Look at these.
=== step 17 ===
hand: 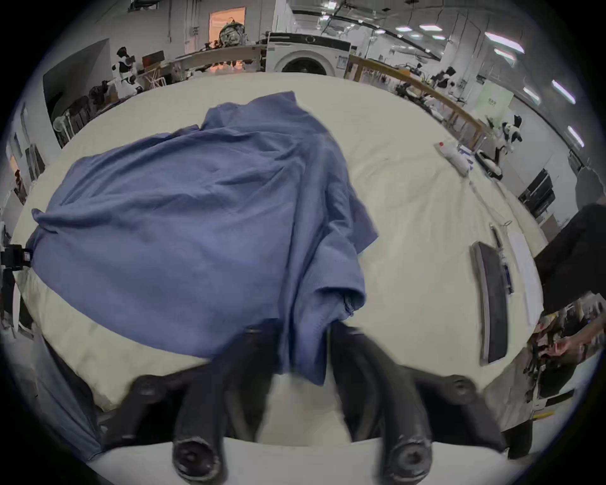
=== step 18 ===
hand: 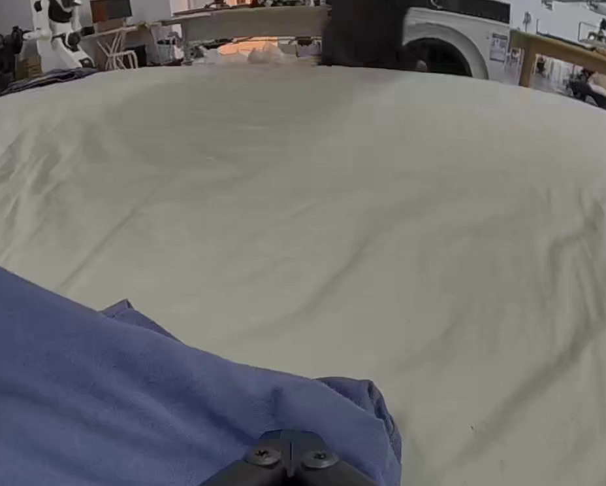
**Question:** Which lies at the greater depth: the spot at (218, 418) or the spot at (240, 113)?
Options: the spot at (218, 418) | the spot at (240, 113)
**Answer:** the spot at (240, 113)

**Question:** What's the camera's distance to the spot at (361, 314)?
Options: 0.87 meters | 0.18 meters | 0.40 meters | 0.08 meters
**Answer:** 0.18 meters

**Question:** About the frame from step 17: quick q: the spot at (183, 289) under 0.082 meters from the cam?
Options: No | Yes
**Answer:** No

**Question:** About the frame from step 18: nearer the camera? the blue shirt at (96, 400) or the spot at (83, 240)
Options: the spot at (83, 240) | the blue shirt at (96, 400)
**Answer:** the blue shirt at (96, 400)

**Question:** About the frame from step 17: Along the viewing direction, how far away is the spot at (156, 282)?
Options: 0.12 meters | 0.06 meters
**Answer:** 0.12 meters

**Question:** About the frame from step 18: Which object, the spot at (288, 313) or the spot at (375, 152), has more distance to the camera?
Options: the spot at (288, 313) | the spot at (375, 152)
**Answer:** the spot at (375, 152)

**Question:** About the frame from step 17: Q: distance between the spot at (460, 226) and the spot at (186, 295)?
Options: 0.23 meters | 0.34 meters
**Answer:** 0.34 meters

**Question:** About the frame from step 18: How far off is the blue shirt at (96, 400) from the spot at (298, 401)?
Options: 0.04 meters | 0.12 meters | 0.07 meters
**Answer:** 0.12 meters

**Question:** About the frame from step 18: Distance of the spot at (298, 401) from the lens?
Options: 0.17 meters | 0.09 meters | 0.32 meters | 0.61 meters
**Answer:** 0.17 meters

